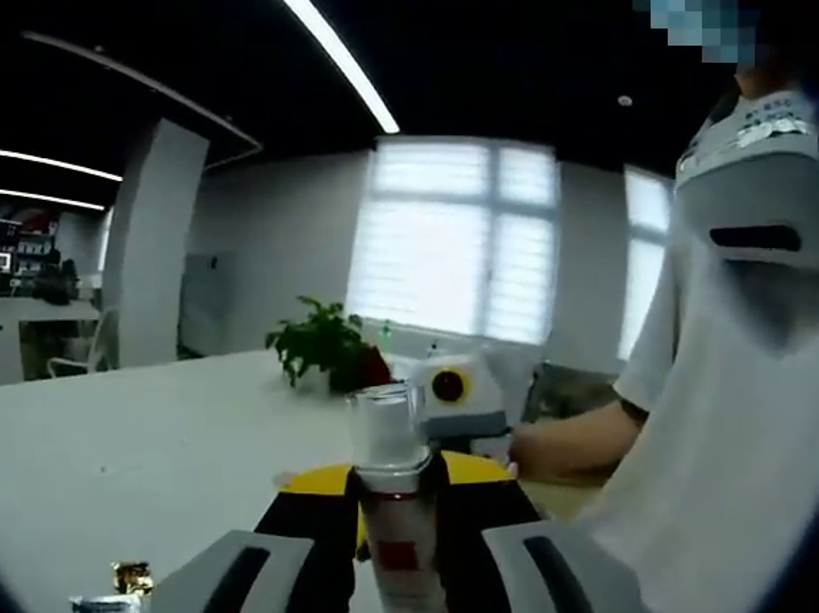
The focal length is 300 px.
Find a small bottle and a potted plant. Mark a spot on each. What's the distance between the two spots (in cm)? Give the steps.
Small bottle: pixel (391, 452), depth ~ 10.4 cm
Potted plant: pixel (324, 342), depth ~ 105.1 cm
Gap in the image plane ~ 23.5 cm
Depth gap = 105.1 - 10.4 = 94.7 cm
Straight-line distance = sqrt(gap in the image plane**2 + depth gap**2) = sqrt(23.5**2 + 94.7**2) = 97.6 cm
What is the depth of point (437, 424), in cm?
22.1
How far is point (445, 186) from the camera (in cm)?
247.4
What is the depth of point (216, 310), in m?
3.069
